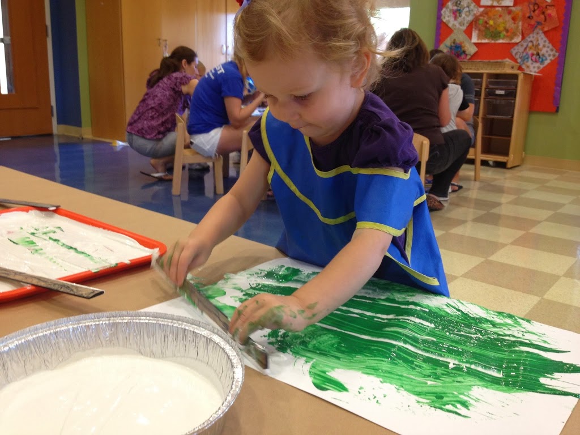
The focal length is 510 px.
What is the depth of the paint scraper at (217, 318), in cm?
55.1
